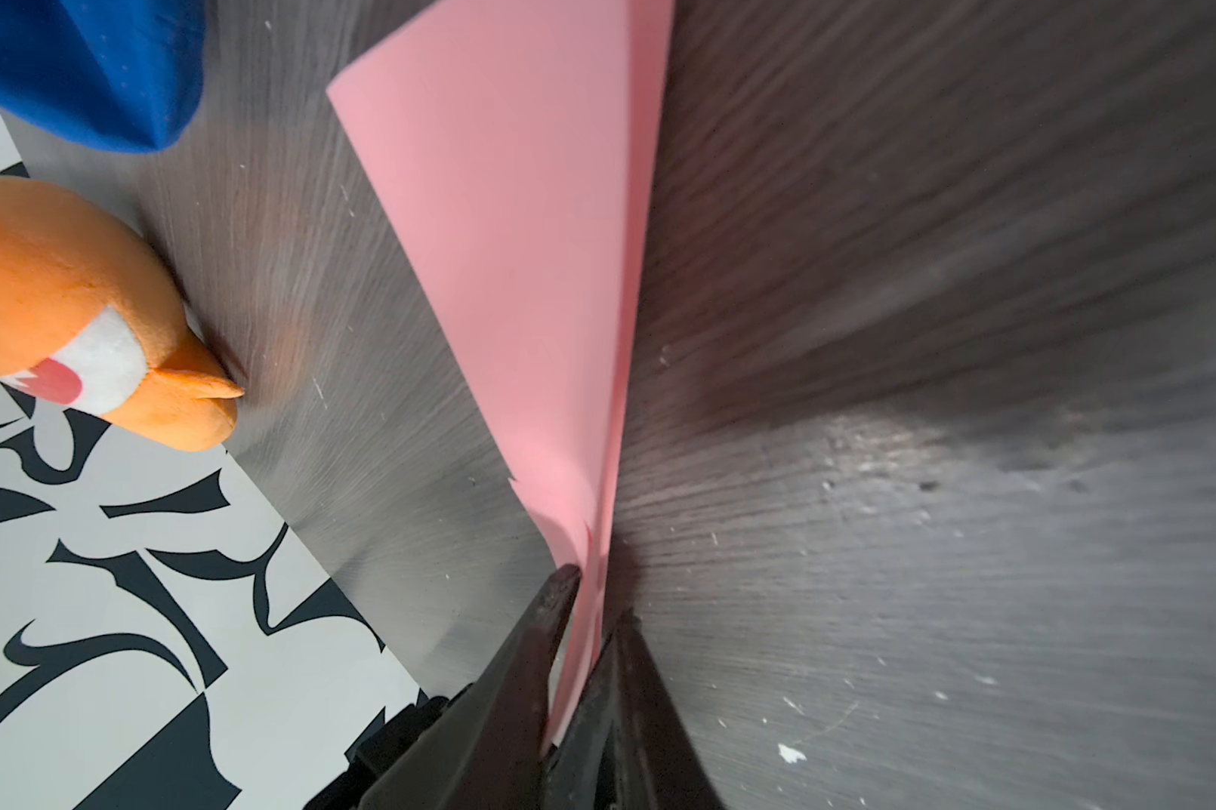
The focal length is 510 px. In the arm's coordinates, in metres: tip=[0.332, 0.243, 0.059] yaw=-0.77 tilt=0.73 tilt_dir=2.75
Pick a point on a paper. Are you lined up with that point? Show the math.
Paper: pixel (519, 177)
Going straight down, the gripper lands at: (691, 497)
Offset right in the picture ≈ -0.044 m
Offset up in the picture ≈ 0.062 m
Picture right, in the arm's axes = (cos(yaw), sin(yaw)) = (cos(-0.77), sin(-0.77)) = (0.718, -0.696)
Picture up, in the arm's axes = (-sin(yaw), cos(yaw)) = (0.696, 0.718)
Move = offset right × picture right + offset up × picture up = -0.044 × (0.718, -0.696) + 0.062 × (0.696, 0.718) = (0.012, 0.075) m
Goal = tip + move = (0.332, 0.243) + (0.012, 0.075) = (0.344, 0.318) m
Length of the move = √(0.012² + 0.075²) = 0.076 m
Lined up (within 0.02 m)? 0.076 ≥ 0.02, so no
